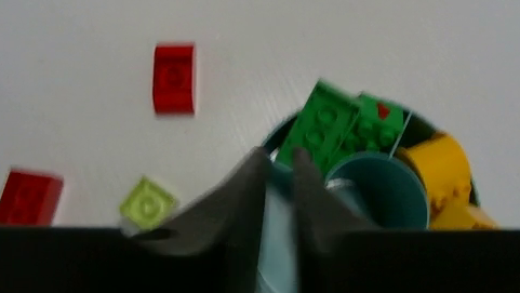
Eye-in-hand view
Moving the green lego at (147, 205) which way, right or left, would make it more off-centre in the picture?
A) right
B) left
B
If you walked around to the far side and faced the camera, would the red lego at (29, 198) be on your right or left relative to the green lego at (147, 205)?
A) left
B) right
B
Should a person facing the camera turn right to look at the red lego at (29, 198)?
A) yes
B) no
A
